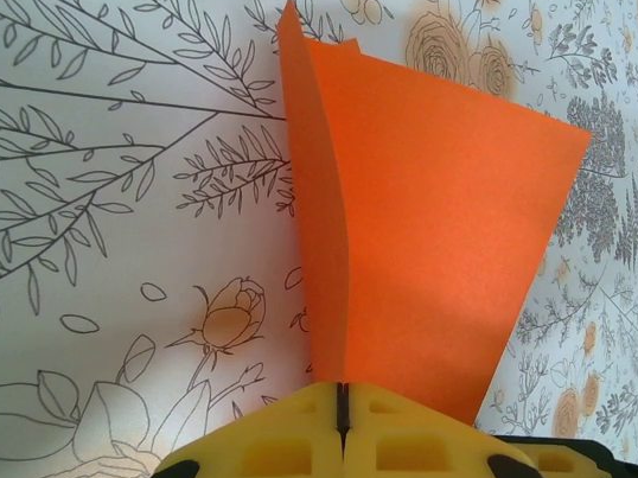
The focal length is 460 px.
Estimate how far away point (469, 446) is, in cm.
6.5
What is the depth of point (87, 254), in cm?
9.2
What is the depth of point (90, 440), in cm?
9.4
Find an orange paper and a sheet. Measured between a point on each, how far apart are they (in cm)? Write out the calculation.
Orange paper: at (433, 183), depth ≈ 12.1 cm
Sheet: at (128, 313), depth ≈ 9.9 cm
Difference in the image plane ≈ 7.6 cm
Depth difference = 12.1 - 9.9 = 2.2 cm
Distance = √(difference in the image plane² + depth difference²) = √(7.6² + 2.2²) = 7.9 cm
